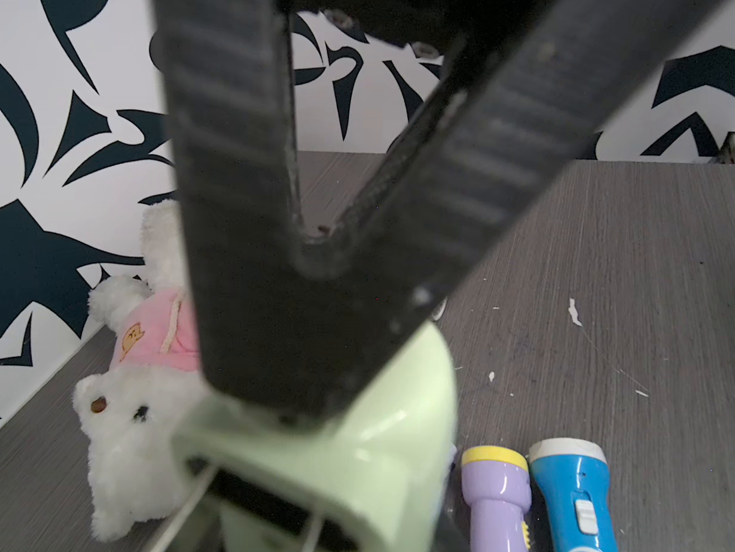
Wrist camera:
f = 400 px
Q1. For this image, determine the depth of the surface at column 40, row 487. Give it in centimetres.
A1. Roughly 36 centimetres.

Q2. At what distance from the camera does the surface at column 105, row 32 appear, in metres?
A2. Close to 0.51 metres.

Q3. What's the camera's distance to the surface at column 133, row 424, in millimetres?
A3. I'd say 289 millimetres.

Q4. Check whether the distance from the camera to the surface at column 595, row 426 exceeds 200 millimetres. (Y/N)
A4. Y

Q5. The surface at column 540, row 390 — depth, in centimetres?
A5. Roughly 38 centimetres from the viewpoint.

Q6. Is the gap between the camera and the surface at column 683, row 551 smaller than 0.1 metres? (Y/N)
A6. N

